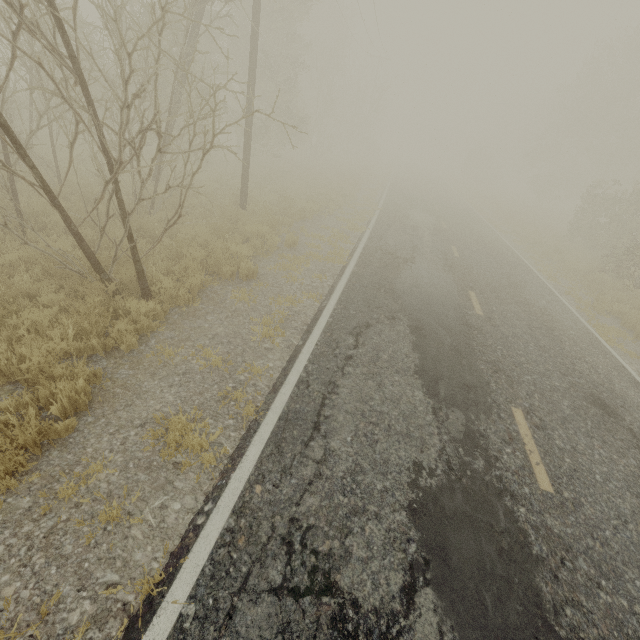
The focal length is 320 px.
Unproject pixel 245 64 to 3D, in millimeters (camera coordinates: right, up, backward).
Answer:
(-4991, 17117, -21438)

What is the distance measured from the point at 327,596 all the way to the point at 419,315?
5.88 meters

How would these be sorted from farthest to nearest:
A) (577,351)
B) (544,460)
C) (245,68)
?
(245,68)
(577,351)
(544,460)

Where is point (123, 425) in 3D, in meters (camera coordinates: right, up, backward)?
(-2.42, -1.30, -3.94)

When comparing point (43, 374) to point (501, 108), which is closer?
point (43, 374)

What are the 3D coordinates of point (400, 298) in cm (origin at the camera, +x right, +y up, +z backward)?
(206, 55, -820)

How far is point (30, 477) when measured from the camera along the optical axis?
128 inches

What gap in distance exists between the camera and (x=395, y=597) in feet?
9.27

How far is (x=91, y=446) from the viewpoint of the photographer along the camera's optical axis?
3.64 m

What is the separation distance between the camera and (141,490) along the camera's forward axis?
336 centimetres

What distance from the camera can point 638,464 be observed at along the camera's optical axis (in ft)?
16.0

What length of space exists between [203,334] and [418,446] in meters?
3.97

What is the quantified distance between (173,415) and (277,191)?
13871 millimetres

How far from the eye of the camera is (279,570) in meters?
2.85

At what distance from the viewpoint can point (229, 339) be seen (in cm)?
577

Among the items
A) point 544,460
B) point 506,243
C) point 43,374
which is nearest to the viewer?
point 43,374

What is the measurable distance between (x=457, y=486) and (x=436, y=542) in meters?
0.81

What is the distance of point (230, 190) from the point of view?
1354 centimetres

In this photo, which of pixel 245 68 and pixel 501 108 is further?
pixel 501 108

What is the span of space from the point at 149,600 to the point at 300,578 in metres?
1.24

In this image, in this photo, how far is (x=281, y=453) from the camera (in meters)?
3.86

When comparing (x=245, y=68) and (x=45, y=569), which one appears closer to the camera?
(x=45, y=569)

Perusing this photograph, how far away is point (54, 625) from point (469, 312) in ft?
28.4
